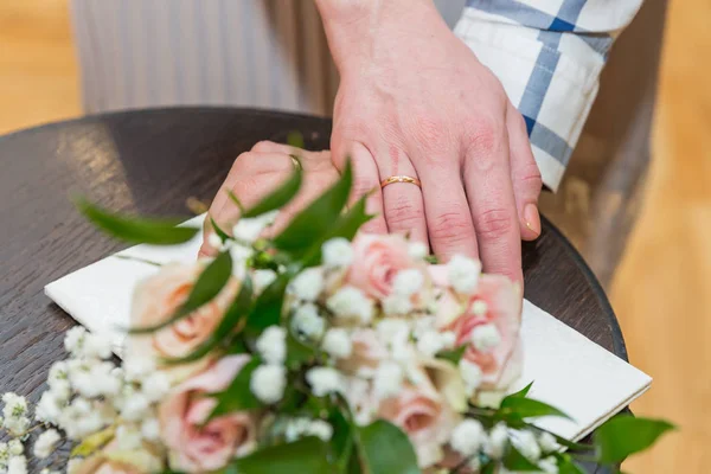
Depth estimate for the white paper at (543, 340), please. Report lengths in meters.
~0.604 meters
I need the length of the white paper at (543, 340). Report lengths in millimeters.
~289 millimeters
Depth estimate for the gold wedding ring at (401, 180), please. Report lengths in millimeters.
~619 millimeters
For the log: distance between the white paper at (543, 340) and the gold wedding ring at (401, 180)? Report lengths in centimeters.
~10.5 centimeters
